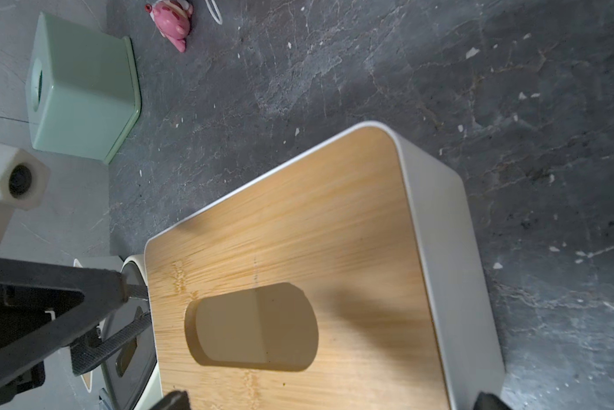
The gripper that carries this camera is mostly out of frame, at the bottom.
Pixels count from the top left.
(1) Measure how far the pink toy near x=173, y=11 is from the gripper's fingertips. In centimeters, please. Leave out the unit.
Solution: 40.2
